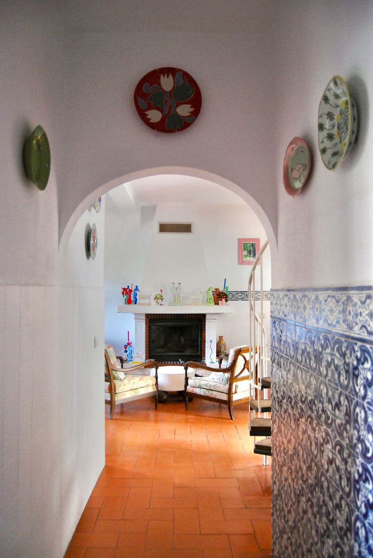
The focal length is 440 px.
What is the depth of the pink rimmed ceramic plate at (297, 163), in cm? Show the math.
Endpoints: (299, 137), (294, 197)
Physical size ≈ 26.6 cm
Size in the image = sqrt((299 - 294)^2 + (197 - 137)^2) = 60 px
Depth = focal length * physical size / size in the image = 440 * 26.6 / 60 = 195.1 cm
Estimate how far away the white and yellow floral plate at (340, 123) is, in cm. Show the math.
Endpoints: (335, 75), (335, 170)
Physical size ≈ 29.8 cm
Size in the image = 170 - 75 = 95 px
Depth = focal length * physical size / size in the image = 440 * 29.8 / 95 = 138.0 cm
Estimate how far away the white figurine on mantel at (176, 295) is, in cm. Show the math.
Endpoints: (174, 282), (173, 305)
Physical size ≈ 39.2 cm
Size in the image = sqrt((174 - 173)^2 + (305 - 282)^2) = 23 px
Depth = focal length * physical size / size in the image = 440 * 39.2 / 23 = 749.9 cm
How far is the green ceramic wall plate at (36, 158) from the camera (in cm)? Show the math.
Endpoints: (39, 125), (39, 190)
Physical size ≈ 28.8 cm
Size in the image = 190 - 125 = 65 px
Depth = focal length * physical size / size in the image = 440 * 28.8 / 65 = 195.0 cm
